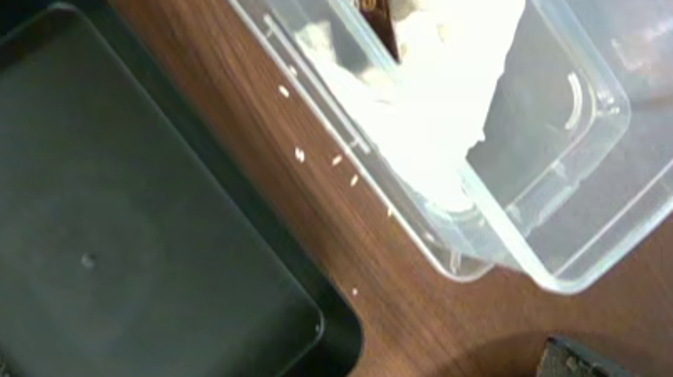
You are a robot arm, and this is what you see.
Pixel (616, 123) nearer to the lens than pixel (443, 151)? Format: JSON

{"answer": false}

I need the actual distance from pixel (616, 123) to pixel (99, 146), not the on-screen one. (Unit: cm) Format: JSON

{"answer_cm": 34.7}

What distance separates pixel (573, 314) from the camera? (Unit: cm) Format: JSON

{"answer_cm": 40.2}

